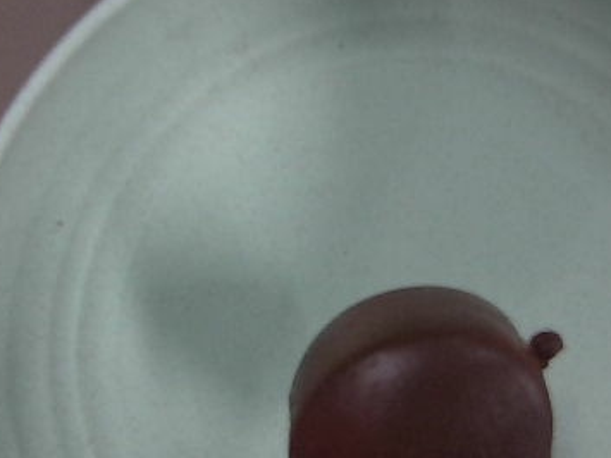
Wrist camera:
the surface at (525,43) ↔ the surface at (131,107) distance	8.5 cm
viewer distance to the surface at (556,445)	18.6 cm
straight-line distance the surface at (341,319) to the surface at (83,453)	7.5 cm
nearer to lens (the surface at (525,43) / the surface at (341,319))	the surface at (341,319)
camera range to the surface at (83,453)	18.0 cm
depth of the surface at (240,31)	16.5 cm
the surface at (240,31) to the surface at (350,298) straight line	6.4 cm
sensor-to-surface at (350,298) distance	18.1 cm
